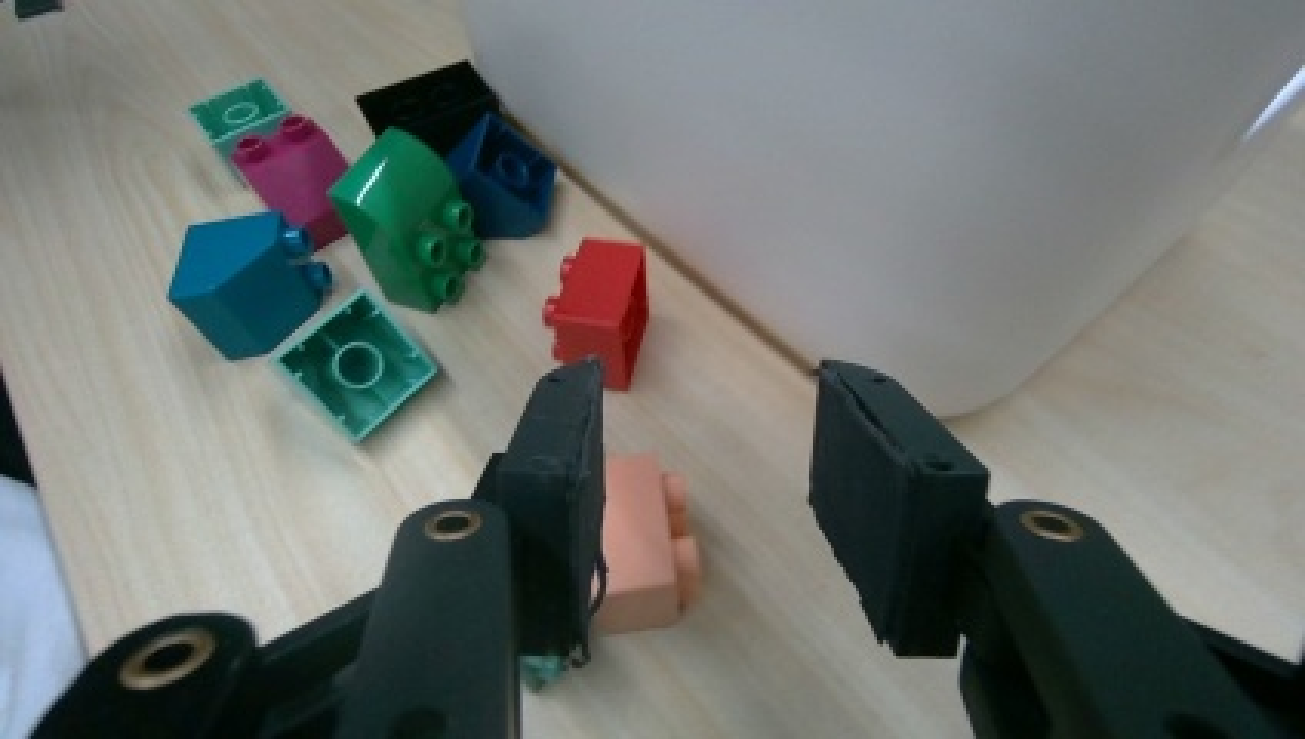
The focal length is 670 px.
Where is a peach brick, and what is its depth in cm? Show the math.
Pixel: (644, 540)
Edges: (647, 629), (657, 463)
Size in the image = √((657 − 647)² + (629 − 463)²) = 166 px
Physical size ≈ 3.7 cm
Depth = focal length × physical size ÷ size in the image = 670 × 3.7 ÷ 166 = 14.9 cm
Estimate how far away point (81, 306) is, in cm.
23.3
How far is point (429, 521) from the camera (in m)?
0.069
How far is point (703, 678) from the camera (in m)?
0.155
